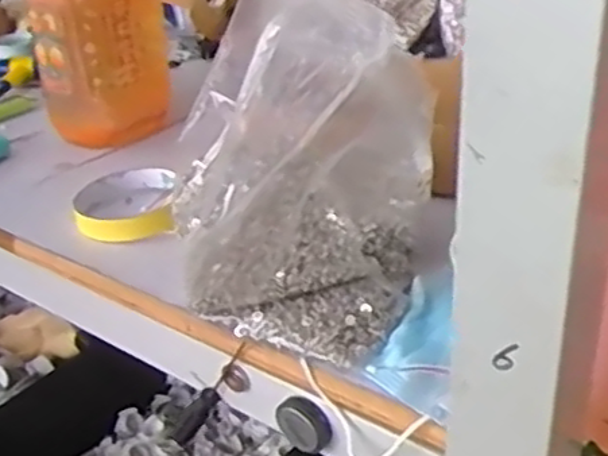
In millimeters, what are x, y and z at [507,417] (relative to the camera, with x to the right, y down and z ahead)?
(72, 67, 300)

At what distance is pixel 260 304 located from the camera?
44.7 centimetres

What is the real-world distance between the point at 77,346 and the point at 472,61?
3.152ft

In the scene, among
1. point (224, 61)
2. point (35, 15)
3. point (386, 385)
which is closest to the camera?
point (386, 385)

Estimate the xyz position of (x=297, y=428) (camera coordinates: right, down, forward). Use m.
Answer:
(-0.004, 0.105, 0.440)

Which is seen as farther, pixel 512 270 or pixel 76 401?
pixel 76 401

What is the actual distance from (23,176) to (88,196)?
10.8cm

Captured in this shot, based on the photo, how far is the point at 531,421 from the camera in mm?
295

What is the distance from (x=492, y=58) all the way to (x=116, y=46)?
50.3 cm

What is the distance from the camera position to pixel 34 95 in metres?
0.84

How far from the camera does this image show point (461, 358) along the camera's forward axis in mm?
297

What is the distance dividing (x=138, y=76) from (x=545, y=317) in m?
0.51

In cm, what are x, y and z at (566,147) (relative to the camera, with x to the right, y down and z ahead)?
(7.4, -2.2, 23.8)

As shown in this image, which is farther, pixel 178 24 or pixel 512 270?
pixel 178 24

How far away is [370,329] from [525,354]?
15.8 centimetres

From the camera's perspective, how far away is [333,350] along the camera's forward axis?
16.73 inches

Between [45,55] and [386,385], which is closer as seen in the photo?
[386,385]

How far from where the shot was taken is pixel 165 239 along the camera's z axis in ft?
1.86

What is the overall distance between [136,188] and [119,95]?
12.1 cm

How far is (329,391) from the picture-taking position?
42.2cm

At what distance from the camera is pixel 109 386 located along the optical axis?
1.08 metres

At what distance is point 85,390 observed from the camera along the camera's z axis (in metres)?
1.07

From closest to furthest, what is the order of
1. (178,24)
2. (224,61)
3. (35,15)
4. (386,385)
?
(386,385) < (224,61) < (35,15) < (178,24)
